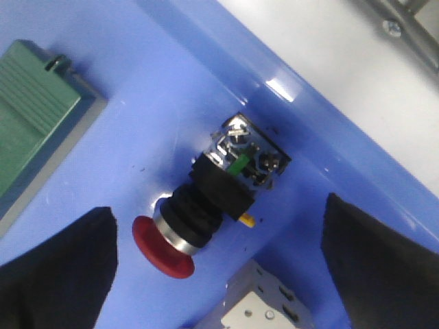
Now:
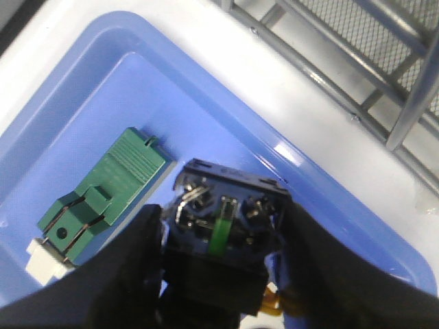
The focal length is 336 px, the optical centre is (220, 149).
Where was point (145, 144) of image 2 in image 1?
[45, 68]
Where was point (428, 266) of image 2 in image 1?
out of view
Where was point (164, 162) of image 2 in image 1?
[78, 98]
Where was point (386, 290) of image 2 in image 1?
on the gripper
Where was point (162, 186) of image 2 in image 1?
[86, 139]
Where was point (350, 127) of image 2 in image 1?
[378, 45]
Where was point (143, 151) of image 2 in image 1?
[42, 80]
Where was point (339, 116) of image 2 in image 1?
[363, 28]
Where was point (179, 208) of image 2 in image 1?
moved
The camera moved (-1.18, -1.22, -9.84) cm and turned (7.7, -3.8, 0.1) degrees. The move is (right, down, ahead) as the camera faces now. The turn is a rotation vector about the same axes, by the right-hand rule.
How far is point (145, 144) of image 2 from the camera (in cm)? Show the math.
Match in image 1: (45, 68)
Lens distortion: small
With the camera's turn undone = (45, 68) rotated by (-7.7, 3.8, -0.1) degrees = (76, 117)
Parallax in x = 76 - 145 = -69 px
Pixels from centre = 76 - 220 = -144 px
Depth = (focal length * move right - pixels from centre * move ahead) / parallax = (336 * (-1.18) - (-144) * (-9.84)) / (-69) = (-396.48 - 1416.96) / (-69) = -1813.44 / (-69) = 26.3 cm
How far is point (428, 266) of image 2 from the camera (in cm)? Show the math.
Match in image 1: out of view, so can't triangulate
Estimated depth: about 22.9 cm
